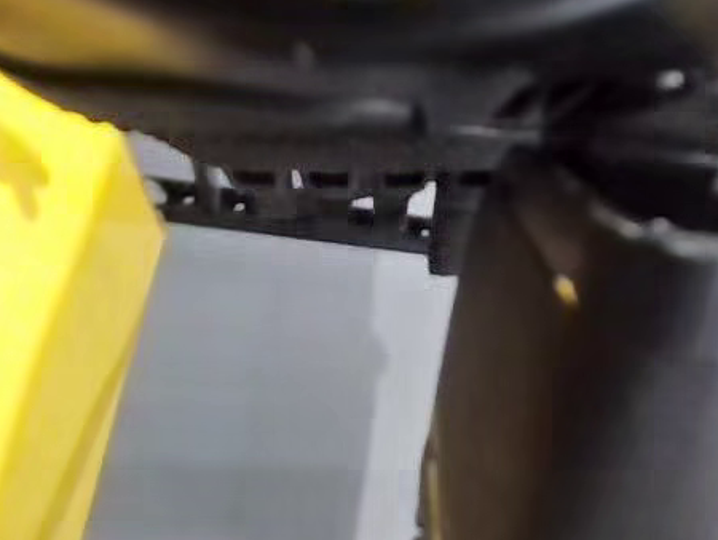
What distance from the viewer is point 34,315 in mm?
272

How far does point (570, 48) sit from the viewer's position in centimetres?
4.5

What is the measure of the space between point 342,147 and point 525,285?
28 millimetres

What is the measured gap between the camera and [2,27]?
1.85 inches

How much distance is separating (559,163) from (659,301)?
0.019 metres

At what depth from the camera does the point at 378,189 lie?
0.093 meters

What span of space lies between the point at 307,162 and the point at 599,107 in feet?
0.125

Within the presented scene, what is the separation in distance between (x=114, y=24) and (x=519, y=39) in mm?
37

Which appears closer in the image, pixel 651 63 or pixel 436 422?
pixel 651 63

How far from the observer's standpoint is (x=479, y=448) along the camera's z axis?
61 mm

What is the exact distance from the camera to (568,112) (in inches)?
2.00

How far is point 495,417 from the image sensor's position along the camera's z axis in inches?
2.24

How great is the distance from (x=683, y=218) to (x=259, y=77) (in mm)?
43

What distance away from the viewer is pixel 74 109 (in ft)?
0.180

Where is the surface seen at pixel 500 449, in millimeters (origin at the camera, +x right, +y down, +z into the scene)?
(16, 21, 56)

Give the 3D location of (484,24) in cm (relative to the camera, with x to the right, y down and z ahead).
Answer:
(1.1, -2.2, 4.3)

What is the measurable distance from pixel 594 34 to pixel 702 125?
1.9 cm

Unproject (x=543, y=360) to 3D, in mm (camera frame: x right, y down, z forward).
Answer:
(19, 9, 48)

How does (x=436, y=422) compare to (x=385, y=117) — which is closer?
(x=385, y=117)

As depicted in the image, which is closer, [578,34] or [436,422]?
[578,34]

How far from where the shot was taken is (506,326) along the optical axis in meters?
0.056
